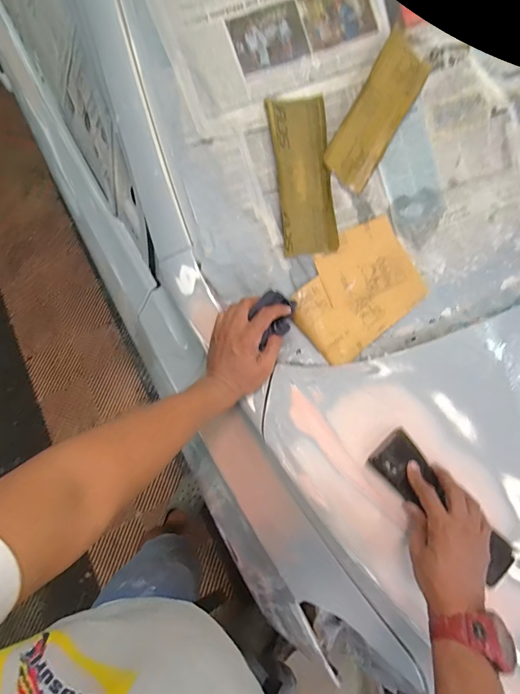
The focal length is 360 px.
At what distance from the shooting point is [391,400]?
1.821ft

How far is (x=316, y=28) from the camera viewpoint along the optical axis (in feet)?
1.77

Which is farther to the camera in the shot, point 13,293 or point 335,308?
point 13,293

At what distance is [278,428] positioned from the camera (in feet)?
1.79

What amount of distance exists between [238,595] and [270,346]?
1.05 metres

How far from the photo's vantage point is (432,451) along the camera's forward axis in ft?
1.75

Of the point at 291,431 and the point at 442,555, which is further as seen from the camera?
the point at 291,431

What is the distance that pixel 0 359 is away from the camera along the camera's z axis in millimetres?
1539

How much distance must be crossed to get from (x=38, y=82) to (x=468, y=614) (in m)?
1.20

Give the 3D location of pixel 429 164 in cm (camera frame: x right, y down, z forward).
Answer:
(28.2, -30.3, 60.3)

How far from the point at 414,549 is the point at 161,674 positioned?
33.3 cm

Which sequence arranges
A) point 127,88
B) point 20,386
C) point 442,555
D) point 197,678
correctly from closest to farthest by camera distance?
point 197,678, point 442,555, point 127,88, point 20,386

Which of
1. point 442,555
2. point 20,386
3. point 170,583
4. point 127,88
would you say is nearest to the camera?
point 442,555

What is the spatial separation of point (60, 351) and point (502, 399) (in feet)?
5.24

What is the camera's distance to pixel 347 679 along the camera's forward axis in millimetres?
1083

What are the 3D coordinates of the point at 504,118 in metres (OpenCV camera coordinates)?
(0.400, -0.374, 0.593)

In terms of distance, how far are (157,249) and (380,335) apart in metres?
0.39

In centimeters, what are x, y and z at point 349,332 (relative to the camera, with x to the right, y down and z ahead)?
(14.5, -2.4, 58.7)

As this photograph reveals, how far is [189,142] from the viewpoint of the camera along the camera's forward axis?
533 millimetres

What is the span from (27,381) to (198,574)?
3.453 feet

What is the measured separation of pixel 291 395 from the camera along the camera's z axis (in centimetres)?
55.1

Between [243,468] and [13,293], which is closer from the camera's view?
[243,468]

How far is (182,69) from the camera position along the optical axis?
519mm
